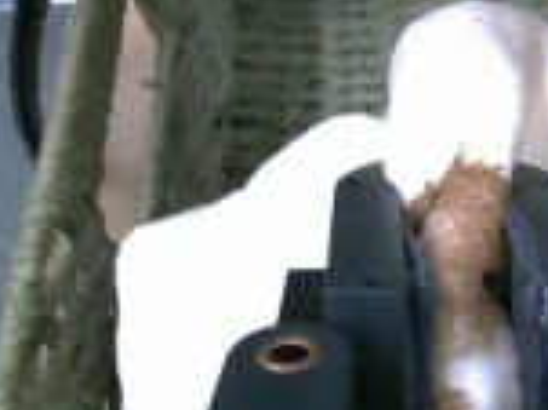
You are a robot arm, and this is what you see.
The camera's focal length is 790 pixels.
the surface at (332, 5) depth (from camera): 324 millimeters
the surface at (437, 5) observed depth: 310 millimeters
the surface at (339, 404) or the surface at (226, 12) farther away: the surface at (226, 12)
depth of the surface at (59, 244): 174 millimeters
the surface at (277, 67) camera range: 316 millimeters
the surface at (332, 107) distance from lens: 300 millimeters
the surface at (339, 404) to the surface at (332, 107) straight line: 244 millimeters
